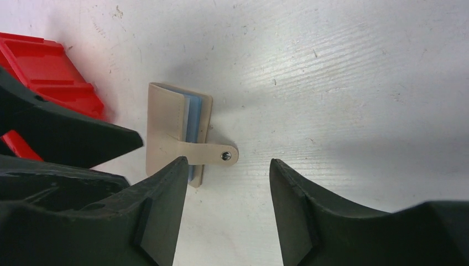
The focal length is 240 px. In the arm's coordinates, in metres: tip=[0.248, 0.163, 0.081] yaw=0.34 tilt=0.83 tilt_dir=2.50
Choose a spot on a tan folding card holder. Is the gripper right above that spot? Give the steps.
Tan folding card holder: at (166, 146)
Spot straight below the gripper: (273, 137)
Gap right in the picture ≈ -0.102 m
Gap up in the picture ≈ -0.016 m
Picture right, in the arm's axes = (cos(yaw), sin(yaw)) = (cos(0.34), sin(0.34)) = (0.943, 0.333)
Picture up, in the arm's axes = (-sin(yaw), cos(yaw)) = (-0.333, 0.943)
Move = gap right × picture right + gap up × picture up = -0.102 × (0.943, 0.333) + (-0.016) × (-0.333, 0.943) = (-0.091, -0.049) m
Target = tip + move = (0.248, 0.163) + (-0.091, -0.049) = (0.157, 0.114) m
Length of the move = √((-0.091)² + (-0.049)²) = 0.103 m
Lined up (within 0.02 m)? 0.103 ≥ 0.02, so no
